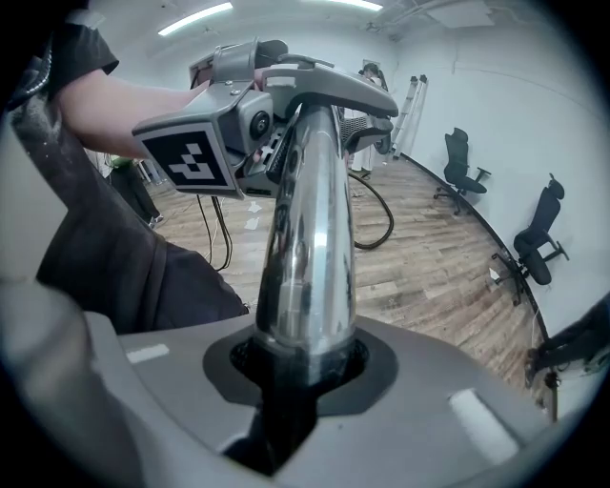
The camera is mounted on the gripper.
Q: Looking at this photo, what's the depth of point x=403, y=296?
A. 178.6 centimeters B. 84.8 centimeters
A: B.
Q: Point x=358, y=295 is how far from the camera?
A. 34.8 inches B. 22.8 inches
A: A.
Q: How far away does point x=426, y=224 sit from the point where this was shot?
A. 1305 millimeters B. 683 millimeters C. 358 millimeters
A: A.
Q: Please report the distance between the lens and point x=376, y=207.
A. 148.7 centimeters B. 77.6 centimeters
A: A.
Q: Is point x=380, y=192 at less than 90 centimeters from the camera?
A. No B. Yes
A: A.
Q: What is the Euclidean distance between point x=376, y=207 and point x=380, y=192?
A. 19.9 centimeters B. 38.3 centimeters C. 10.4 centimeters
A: B.
